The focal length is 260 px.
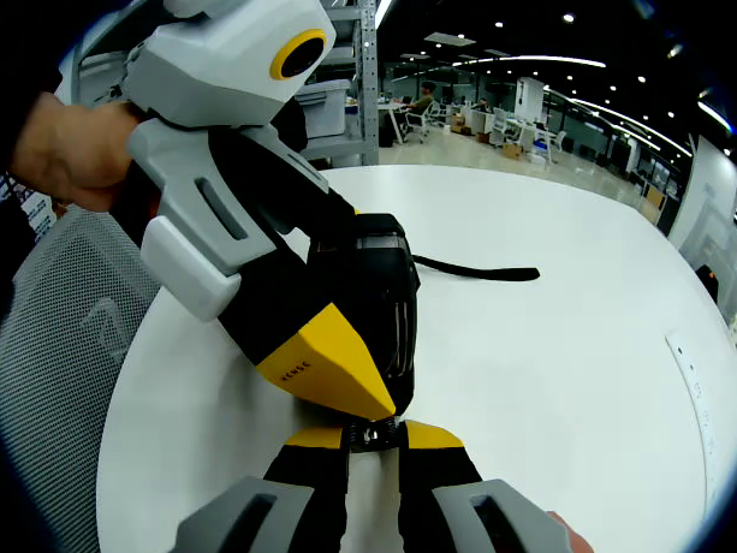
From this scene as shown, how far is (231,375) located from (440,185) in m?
0.378

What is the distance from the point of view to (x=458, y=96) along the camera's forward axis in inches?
171.94

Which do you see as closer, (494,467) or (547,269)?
(494,467)

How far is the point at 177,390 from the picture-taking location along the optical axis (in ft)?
0.438

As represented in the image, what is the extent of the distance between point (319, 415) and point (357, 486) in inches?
1.86

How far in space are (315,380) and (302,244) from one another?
213 mm

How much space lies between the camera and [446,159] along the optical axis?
3.030 meters

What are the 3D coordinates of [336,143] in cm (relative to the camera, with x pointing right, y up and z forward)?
(-12.3, 50.1, 85.9)

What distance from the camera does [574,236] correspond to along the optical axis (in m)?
0.280

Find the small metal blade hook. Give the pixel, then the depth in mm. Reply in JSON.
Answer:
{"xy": [374, 436], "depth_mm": 105}

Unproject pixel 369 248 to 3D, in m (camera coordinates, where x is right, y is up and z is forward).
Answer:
(0.000, 0.011, 0.097)

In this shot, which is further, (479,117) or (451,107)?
(451,107)

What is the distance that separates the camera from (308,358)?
0.217 feet

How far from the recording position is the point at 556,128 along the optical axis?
3529 mm

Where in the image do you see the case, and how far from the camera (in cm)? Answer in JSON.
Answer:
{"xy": [378, 297], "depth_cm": 8.7}

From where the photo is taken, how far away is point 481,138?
3.929 m

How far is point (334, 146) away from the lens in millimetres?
841

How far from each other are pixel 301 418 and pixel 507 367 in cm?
13.7

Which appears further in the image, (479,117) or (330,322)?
(479,117)
